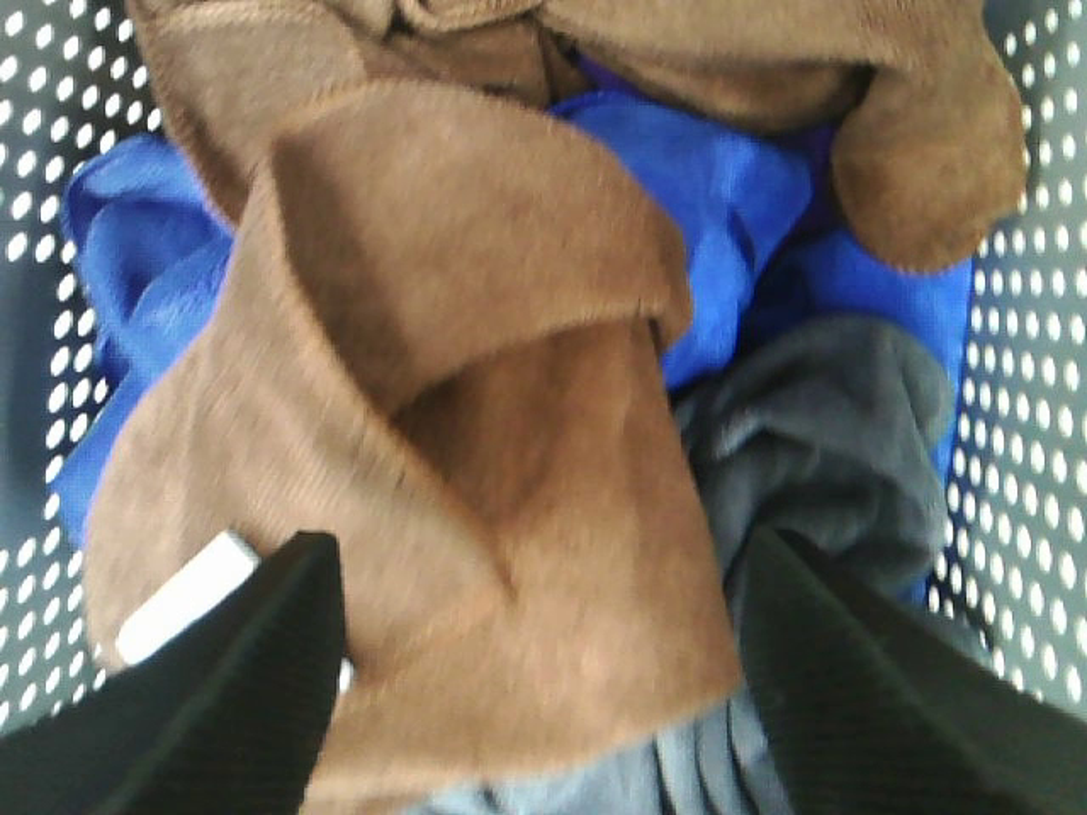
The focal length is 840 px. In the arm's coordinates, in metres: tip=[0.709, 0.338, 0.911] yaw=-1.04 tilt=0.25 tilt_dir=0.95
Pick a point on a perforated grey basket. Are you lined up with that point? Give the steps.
Perforated grey basket: pixel (1009, 576)
Where the gripper would land: (561, 493)
Error right in the picture ≈ 0.107 m
Error up in the picture ≈ -0.028 m
Picture right, in the arm's axes = (cos(yaw), sin(yaw)) = (cos(-1.04), sin(-1.04)) = (0.506, -0.862)
Picture up, in the arm's axes = (-sin(yaw), cos(yaw)) = (0.862, 0.506)
Move = error right * picture right + error up * picture up = 0.107 * (0.506, -0.862) + (-0.028) * (0.862, 0.506) = (0.030, -0.106) m
New position = tip + move = (0.709, 0.338) + (0.030, -0.106) = (0.739, 0.232) m
Length of the move = sqrt(0.030^2 + (-0.106)^2) = 0.110 m
Lined up (within 0.02 m)? 0.110 >= 0.02, so no
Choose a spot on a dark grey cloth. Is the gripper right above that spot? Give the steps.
Dark grey cloth: pixel (809, 440)
Where the gripper would land: (561, 493)
Error right in the picture ≈ 0.060 m
Error up in the picture ≈ 0.002 m
Picture right, in the arm's axes = (cos(yaw), sin(yaw)) = (cos(-1.04), sin(-1.04)) = (0.506, -0.862)
Picture up, in the arm's axes = (-sin(yaw), cos(yaw)) = (0.862, 0.506)
Move = error right * picture right + error up * picture up = 0.060 * (0.506, -0.862) + 0.002 * (0.862, 0.506) = (0.032, -0.051) m
New position = tip + move = (0.709, 0.338) + (0.032, -0.051) = (0.741, 0.287) m
Length of the move = sqrt(0.032^2 + (-0.051)^2) = 0.060 m
Lined up (within 0.02 m)? 0.060 >= 0.02, so no
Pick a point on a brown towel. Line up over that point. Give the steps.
Brown towel: pixel (420, 377)
Where the gripper would land: (561, 493)
Error right in the picture ≈ -0.027 m
Error up in the picture ≈ 0.024 m
Picture right, in the arm's axes = (cos(yaw), sin(yaw)) = (cos(-1.04), sin(-1.04)) = (0.506, -0.862)
Picture up, in the arm's axes = (-sin(yaw), cos(yaw)) = (0.862, 0.506)
Move = error right * picture right + error up * picture up = -0.027 * (0.506, -0.862) + 0.024 * (0.862, 0.506) = (0.007, 0.035) m
New position = tip + move = (0.709, 0.338) + (0.007, 0.035) = (0.716, 0.373) m
Length of the move = sqrt(0.007^2 + 0.035^2) = 0.036 m
Lined up before moving (within 0.02 m)? 0.036 >= 0.02, so no
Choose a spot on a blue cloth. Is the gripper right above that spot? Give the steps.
Blue cloth: pixel (141, 228)
Where the gripper would land: (561, 493)
Error right in the picture ≈ -0.114 m
Error up in the picture ≈ 0.053 m
Picture right, in the arm's axes = (cos(yaw), sin(yaw)) = (cos(-1.04), sin(-1.04)) = (0.506, -0.862)
Picture up, in the arm's axes = (-sin(yaw), cos(yaw)) = (0.862, 0.506)
Move = error right * picture right + error up * picture up = -0.114 * (0.506, -0.862) + 0.053 * (0.862, 0.506) = (-0.012, 0.125) m
New position = tip + move = (0.709, 0.338) + (-0.012, 0.125) = (0.697, 0.463) m
Length of the move = sqrt((-0.012)^2 + 0.125^2) = 0.126 m
Lined up (within 0.02 m)? 0.126 >= 0.02, so no
